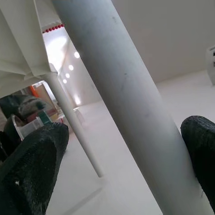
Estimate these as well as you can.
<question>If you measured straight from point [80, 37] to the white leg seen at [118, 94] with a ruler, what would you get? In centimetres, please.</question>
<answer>2.8 centimeters</answer>
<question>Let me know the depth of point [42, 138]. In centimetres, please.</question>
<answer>7.5 centimeters</answer>
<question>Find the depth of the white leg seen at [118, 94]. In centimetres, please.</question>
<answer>7.8 centimeters</answer>
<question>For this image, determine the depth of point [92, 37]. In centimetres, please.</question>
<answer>7.4 centimeters</answer>
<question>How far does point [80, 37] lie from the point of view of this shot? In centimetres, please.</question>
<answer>7.6 centimeters</answer>
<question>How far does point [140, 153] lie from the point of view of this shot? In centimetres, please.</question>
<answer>8.4 centimeters</answer>
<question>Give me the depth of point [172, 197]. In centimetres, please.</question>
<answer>8.4 centimeters</answer>
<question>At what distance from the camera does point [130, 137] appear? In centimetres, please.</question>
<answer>8.4 centimeters</answer>
